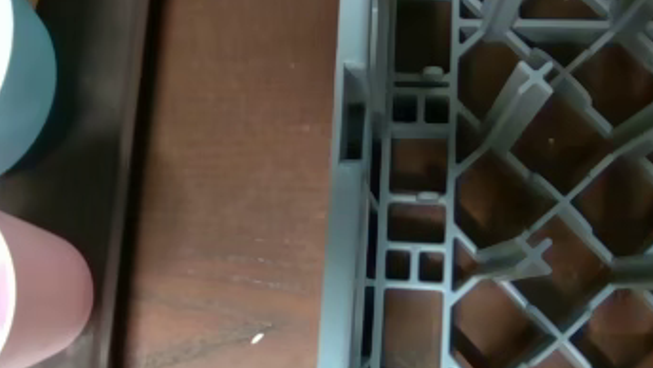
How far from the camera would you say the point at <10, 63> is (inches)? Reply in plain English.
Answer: The point at <10, 63> lies at roughly 9.4 in from the camera.
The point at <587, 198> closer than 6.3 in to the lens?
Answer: No.
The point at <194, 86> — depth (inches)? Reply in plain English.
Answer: The point at <194, 86> is at a depth of 11.6 in.
